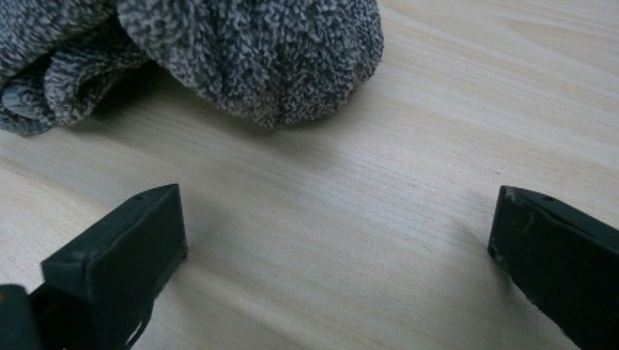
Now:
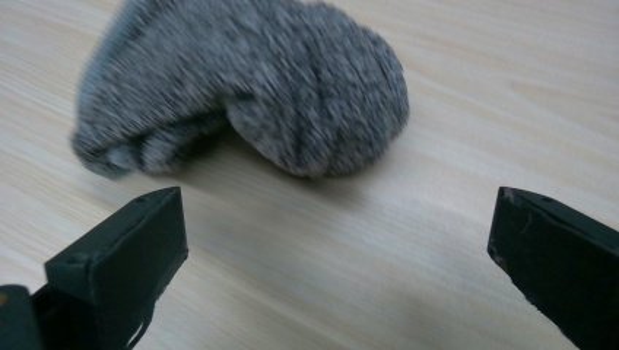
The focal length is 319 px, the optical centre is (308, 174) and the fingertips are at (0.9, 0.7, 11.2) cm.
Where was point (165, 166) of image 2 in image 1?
[72, 110]
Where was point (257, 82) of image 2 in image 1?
out of view
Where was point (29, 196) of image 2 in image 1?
out of view
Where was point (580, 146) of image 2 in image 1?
[592, 90]
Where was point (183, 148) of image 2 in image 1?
[92, 85]
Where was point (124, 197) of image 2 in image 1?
[43, 159]
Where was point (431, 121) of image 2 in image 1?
[414, 65]
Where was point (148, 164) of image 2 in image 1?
[54, 109]
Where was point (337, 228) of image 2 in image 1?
[296, 188]
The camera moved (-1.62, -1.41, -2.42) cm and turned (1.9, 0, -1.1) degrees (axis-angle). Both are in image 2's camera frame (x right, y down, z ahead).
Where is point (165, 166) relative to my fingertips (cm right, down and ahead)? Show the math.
Same point in image 1: (72, 110)
Lens distortion: small
With the camera's turn undone = (72, 110) rotated by (-1.9, 0, 1.1) degrees = (75, 116)
Shift in x = 75 − 165 = -90 px
Pixels from centre = 75 − 308 = -233 px
Depth = (focal length × move right − pixels from centre × move ahead) / shift = (319 × (-1.62) − (-233) × (-2.42)) / (-90) = (-516.78 − 563.86) / (-90) = -1080.64 / (-90) = 12.0 cm
Right of the camera = (x − centre x) × depth / focal length = (165 − 308) × 12.0 / 319 = -5.4 cm
Down from the camera = (y − centre y) × depth / focal length = (166 − 174) × 12.0 / 319 = -0.3 cm
From the fingertips = (right, down, depth) − fingertips = (-5.4, -0.3, 12.0) − (0.9, 0.7, 11.2) = (-6.3, -1.0, 0.8) cm
If I closed now, would that point be between the fingertips? no
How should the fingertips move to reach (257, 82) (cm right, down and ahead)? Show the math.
Same point in image 1: out of view, so can't triangulate
Estimated depth ≈ 8.8 cm
Right of the camera = (x − centre x) × depth / focal length = (257 − 308) × 8.8 / 319 = -1.4 cm
Down from the camera = (y − centre y) × depth / focal length = (82 − 174) × 8.8 / 319 = -2.5 cm
From the fingertips = (right, down, depth) − fingertips = (-1.4, -2.5, 8.8) − (0.9, 0.7, 11.2) = (-2.3, -3.2, -2.4) cm
If I closed now, would that point be between the fingertips? no
